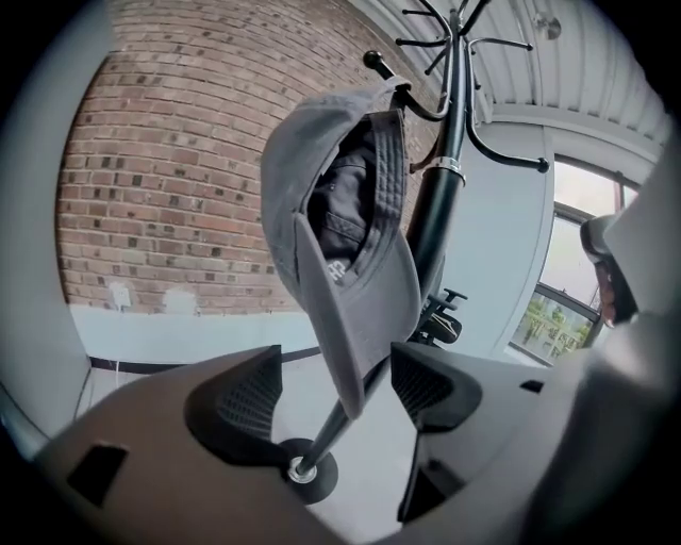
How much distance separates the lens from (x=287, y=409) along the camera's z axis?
673 mm

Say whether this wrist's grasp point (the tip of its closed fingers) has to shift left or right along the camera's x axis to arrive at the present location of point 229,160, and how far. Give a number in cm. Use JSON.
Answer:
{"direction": "left", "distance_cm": 43.5}

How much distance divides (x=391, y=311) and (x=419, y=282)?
0.047 m

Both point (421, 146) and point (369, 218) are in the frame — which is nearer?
point (369, 218)

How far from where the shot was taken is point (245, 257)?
66.0 cm

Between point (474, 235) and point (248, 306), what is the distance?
6.404ft

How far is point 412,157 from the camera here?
1041 mm

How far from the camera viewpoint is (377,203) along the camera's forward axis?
158 mm

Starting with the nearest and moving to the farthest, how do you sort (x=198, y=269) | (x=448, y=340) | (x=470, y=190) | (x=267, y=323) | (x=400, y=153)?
(x=400, y=153) → (x=198, y=269) → (x=267, y=323) → (x=448, y=340) → (x=470, y=190)

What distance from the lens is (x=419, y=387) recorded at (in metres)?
0.060

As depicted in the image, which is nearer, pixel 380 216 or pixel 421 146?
pixel 380 216

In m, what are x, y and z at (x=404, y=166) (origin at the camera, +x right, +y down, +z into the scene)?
(0.069, -0.110, 0.145)

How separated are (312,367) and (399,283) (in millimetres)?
1099

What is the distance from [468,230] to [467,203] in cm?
29.4

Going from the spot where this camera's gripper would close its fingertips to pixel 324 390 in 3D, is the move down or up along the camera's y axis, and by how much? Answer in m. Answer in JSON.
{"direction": "down", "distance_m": 0.689}

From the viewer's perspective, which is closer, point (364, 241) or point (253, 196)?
point (364, 241)

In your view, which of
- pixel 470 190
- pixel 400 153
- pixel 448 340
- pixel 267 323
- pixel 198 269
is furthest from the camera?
pixel 470 190

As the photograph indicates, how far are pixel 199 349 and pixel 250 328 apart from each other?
0.308m

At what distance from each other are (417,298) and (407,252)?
2.01 inches

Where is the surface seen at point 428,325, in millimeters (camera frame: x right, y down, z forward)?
(710, 437, 1152)

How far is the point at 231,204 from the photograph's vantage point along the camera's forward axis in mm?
549

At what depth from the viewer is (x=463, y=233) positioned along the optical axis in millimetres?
1373

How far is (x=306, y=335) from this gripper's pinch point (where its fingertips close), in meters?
1.050

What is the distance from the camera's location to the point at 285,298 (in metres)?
0.861

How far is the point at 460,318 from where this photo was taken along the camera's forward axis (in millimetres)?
1327

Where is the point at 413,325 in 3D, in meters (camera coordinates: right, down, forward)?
(0.084, 0.062, 0.167)

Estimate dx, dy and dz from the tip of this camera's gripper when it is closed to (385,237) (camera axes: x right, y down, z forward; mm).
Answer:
(40, -87, 51)
